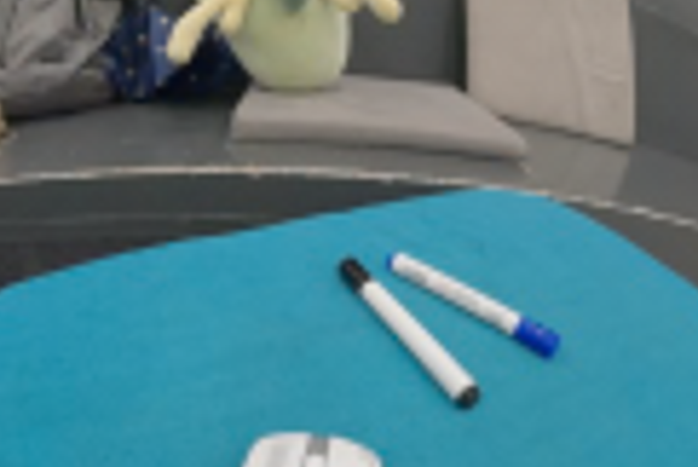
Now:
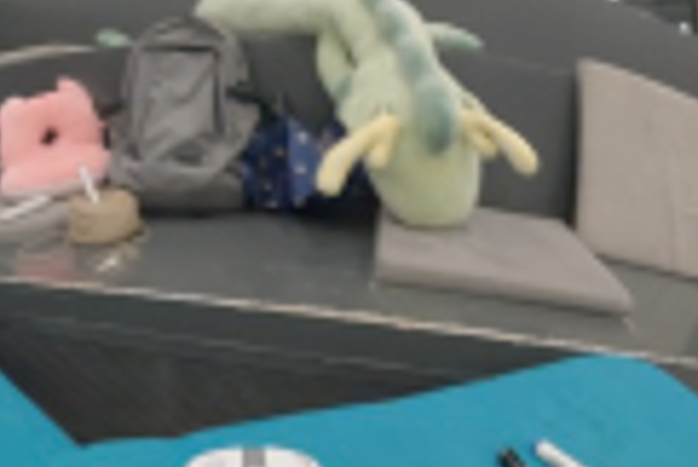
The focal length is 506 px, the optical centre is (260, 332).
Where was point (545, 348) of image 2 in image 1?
[419, 185]
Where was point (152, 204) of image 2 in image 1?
[19, 109]
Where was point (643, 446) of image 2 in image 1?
[539, 267]
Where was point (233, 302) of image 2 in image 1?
[78, 173]
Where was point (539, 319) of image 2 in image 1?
[414, 161]
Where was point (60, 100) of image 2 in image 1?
out of view
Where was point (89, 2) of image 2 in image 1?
out of view
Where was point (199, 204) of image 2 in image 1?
[65, 102]
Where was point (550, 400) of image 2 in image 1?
[418, 224]
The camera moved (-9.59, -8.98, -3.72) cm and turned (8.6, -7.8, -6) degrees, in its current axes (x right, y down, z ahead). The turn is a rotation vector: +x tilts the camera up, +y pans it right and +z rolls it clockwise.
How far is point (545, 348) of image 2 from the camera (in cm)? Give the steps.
Same point in image 1: (419, 185)
Lens distortion: too large to triangulate
Estimated depth ≈ 60.4 cm
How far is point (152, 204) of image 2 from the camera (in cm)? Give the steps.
Same point in image 1: (19, 109)
Lens distortion: too large to triangulate
Estimated depth ≈ 106.0 cm
